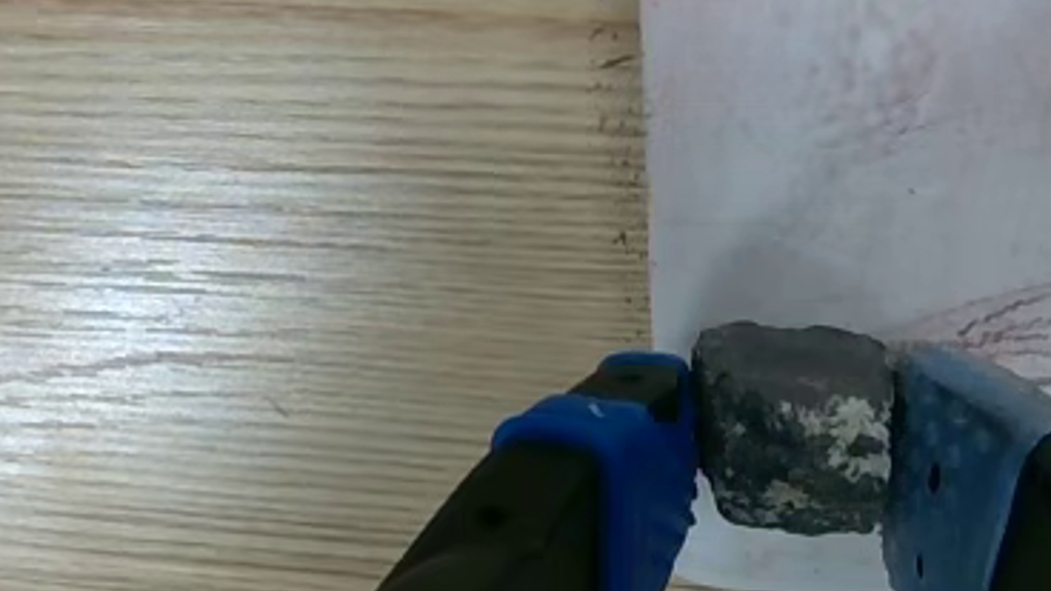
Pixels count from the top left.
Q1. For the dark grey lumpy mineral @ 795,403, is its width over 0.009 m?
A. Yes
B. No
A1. A.

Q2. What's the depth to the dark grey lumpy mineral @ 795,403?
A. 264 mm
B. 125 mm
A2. B.

